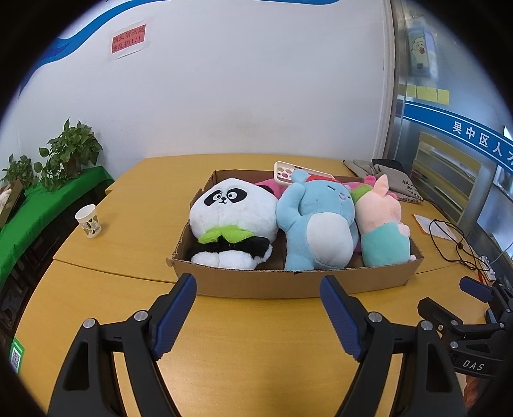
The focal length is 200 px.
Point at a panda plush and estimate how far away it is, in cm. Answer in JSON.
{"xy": [234, 221], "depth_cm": 29.6}
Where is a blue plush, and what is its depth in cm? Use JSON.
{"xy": [315, 224], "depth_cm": 28.5}
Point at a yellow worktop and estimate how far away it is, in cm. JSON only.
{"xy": [134, 243], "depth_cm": 38.8}
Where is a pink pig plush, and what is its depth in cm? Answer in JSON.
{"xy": [380, 224], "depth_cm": 29.7}
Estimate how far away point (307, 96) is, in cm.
77.1
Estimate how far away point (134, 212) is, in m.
0.491
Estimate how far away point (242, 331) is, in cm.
25.6
